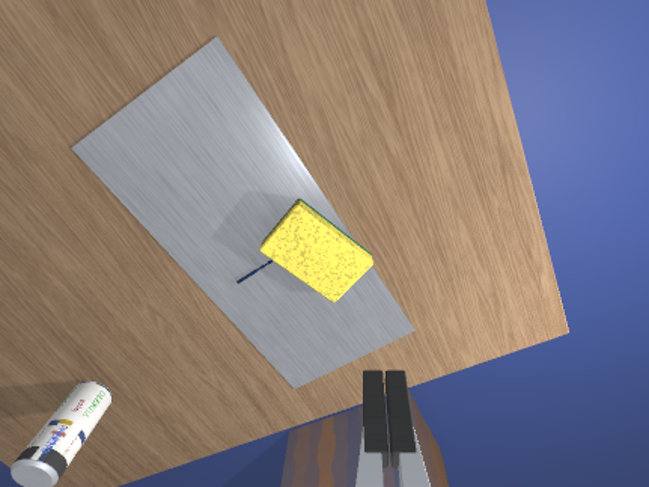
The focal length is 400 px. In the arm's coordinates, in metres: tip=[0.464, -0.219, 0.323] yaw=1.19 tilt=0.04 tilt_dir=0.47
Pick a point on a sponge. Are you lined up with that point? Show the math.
Sponge: pixel (316, 251)
Where the gripper would land: (360, 169)
Gap right in the image ~ -0.051 m
Gap up in the image ~ -0.088 m
Image right, in the arm's axes = (cos(yaw), sin(yaw)) = (cos(1.19), sin(1.19)) = (0.372, 0.928)
Image up, in the arm's axes = (-sin(yaw), cos(yaw)) = (-0.928, 0.372)
Move = gap right * image right + gap up * image up = -0.051 * (0.372, 0.928) + (-0.088) * (-0.928, 0.372) = (0.063, -0.080) m
Goal = tip + move = (0.464, -0.219) + (0.063, -0.080) = (0.527, -0.299) m
Distance to move = sqrt(0.063**2 + (-0.080)**2) = 0.102 m
Lined up (within 0.02 m)? 0.102 >= 0.02, so no
